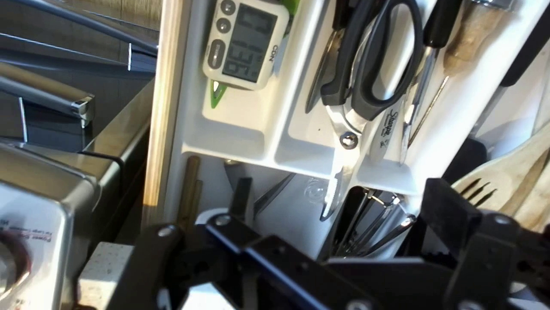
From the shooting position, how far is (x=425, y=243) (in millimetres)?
432

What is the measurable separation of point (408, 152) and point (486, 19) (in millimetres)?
156

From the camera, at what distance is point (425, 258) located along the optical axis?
1.465 feet

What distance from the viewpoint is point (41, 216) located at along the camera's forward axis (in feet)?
0.648

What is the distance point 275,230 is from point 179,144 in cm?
18.0

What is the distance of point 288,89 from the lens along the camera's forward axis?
29.3cm

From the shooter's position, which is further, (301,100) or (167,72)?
(301,100)

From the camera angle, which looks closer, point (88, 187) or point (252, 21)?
point (88, 187)

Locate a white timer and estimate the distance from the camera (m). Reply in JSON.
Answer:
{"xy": [246, 43], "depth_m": 0.281}

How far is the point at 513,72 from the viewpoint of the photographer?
1.077ft

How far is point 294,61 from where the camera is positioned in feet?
0.940

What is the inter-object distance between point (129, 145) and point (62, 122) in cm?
6.8

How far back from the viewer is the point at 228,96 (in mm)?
332

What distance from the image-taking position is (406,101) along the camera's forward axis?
0.344 m

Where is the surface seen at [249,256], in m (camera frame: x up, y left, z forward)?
(-0.029, 0.008, 0.091)

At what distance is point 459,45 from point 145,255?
1.080ft

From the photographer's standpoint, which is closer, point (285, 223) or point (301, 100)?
point (301, 100)

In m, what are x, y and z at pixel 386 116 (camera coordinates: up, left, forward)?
(0.044, -0.119, 0.343)
